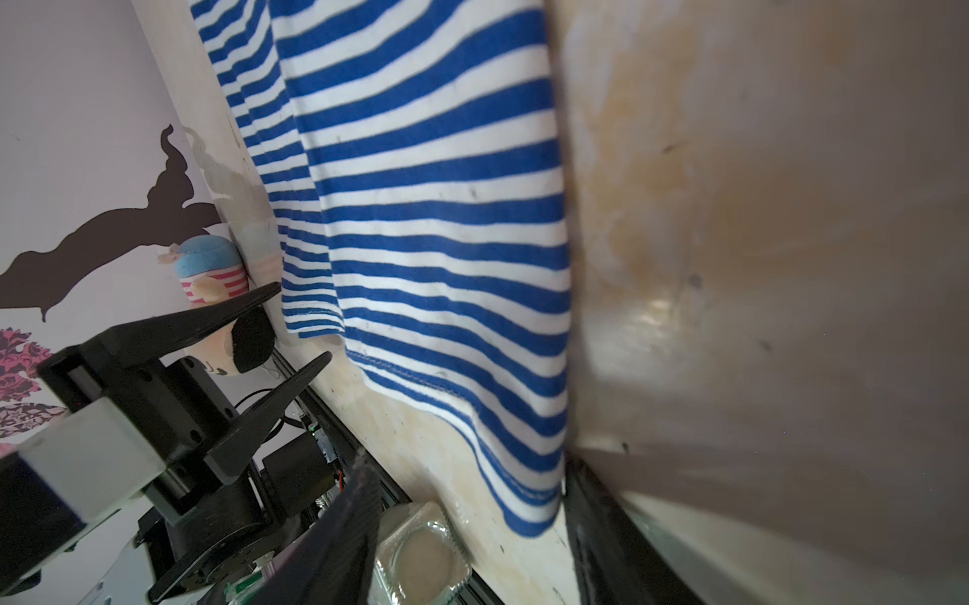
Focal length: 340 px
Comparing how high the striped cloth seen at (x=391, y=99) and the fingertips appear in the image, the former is higher.
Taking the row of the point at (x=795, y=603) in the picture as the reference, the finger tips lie above it.
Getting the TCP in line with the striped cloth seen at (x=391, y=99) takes 2 cm left and 9 cm up.
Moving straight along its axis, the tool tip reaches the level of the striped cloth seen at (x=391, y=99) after 3 cm.
